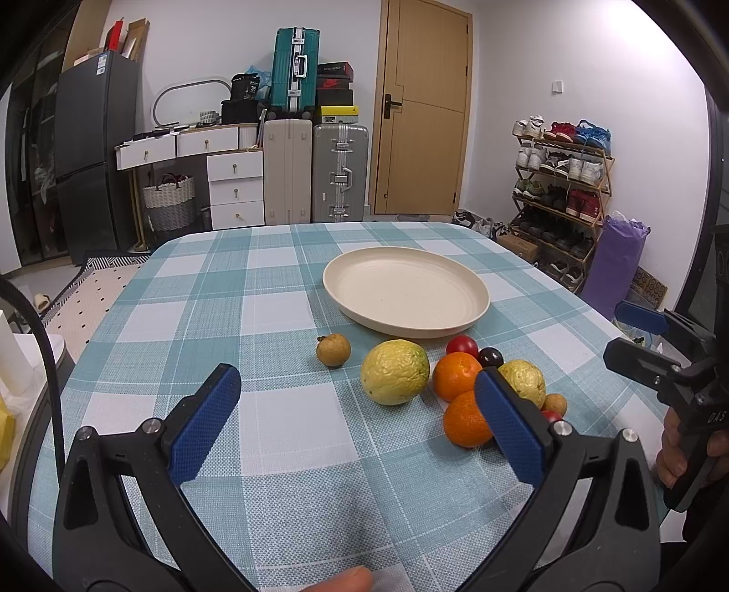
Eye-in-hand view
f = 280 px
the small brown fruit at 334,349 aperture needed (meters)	0.04
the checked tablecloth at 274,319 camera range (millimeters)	356
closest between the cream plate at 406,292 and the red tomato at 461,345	red tomato
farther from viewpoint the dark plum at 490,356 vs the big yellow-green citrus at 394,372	dark plum
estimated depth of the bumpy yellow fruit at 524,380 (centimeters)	20
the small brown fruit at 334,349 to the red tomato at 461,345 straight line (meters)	0.14
